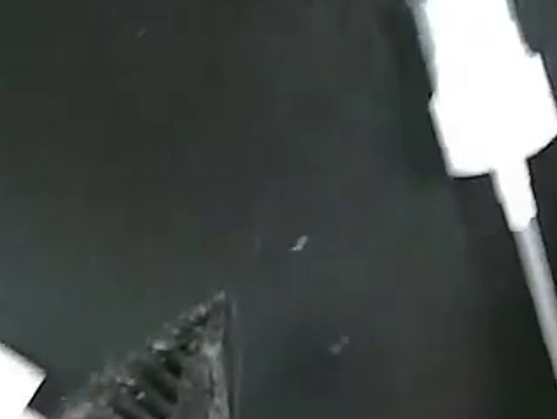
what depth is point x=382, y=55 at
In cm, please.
17.8 cm
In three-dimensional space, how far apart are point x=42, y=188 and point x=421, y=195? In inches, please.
3.4 in
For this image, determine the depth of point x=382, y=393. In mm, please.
202 mm
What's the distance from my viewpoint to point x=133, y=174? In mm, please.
183 mm
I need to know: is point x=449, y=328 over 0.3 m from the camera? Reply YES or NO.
NO
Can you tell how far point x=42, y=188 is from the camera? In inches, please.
7.2 in
